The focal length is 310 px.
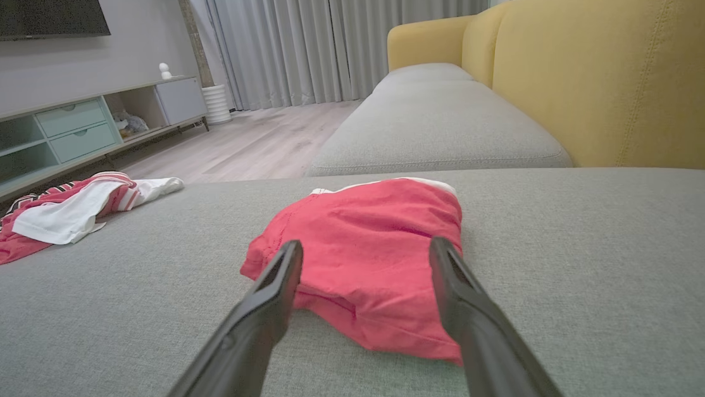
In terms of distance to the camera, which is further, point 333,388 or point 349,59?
point 349,59

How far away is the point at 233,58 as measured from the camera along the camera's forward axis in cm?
392.4

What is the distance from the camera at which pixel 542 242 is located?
26.0 cm

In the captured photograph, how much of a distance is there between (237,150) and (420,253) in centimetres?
232.4

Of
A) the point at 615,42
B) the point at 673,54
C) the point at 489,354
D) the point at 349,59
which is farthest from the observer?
the point at 349,59

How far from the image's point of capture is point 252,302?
3.13 inches

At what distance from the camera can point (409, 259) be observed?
0.219m

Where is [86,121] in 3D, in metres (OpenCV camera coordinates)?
(-1.679, -0.487, 2.009)

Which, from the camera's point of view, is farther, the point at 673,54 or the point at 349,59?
the point at 349,59

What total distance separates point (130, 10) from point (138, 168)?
4.918 ft

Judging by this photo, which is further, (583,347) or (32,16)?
(32,16)

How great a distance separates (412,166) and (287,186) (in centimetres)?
27.2

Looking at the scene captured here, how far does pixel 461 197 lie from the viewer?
35.4cm

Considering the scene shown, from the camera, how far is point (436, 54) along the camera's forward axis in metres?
2.648

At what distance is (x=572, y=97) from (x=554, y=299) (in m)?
0.622

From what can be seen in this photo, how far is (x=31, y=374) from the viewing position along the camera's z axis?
0.218 metres

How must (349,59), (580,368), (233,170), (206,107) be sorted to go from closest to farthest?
(580,368), (233,170), (206,107), (349,59)

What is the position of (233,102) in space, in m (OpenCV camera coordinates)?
(-1.526, -1.217, 4.146)

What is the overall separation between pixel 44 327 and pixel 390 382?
0.302m

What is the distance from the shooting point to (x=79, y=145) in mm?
1959

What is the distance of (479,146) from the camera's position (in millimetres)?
624

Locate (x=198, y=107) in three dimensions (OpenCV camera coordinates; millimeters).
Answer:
(-1419, -829, 2978)

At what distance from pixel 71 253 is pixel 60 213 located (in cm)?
9.3
